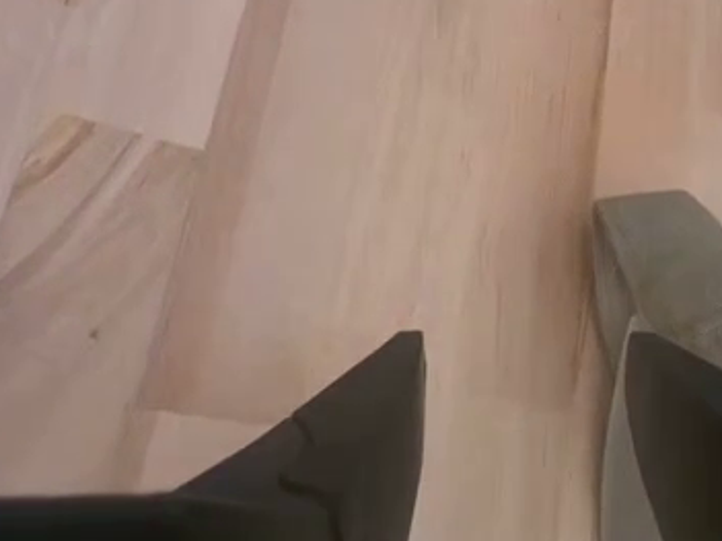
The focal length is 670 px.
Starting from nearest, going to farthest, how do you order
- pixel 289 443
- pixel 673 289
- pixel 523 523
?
pixel 289 443 → pixel 673 289 → pixel 523 523

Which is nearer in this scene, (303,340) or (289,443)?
(289,443)

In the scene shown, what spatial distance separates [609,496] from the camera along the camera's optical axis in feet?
0.698

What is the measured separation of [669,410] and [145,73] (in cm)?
18.9

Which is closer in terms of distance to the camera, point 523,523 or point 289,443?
point 289,443

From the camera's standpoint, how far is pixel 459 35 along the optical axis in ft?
0.805

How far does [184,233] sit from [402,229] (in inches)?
2.69

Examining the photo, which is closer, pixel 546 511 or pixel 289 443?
pixel 289 443

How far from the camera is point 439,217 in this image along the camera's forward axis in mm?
231

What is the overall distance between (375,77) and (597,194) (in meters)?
0.095

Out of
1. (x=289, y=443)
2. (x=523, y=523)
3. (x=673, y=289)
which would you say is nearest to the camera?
(x=289, y=443)

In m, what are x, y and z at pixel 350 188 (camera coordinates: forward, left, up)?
(0.226, 0.003, 0.028)

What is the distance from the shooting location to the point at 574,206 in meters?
0.244

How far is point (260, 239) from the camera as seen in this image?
0.217 m

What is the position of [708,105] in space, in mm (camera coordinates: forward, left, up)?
(268, -151, 72)

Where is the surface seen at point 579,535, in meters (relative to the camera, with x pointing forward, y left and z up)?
(0.224, -0.075, -0.092)

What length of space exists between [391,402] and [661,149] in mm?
225

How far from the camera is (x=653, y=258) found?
203 millimetres

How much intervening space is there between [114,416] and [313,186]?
0.292 ft

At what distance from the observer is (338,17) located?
0.773 feet

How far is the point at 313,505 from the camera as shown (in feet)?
0.189

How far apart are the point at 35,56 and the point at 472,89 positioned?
139 millimetres

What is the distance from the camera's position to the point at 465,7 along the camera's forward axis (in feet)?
0.813
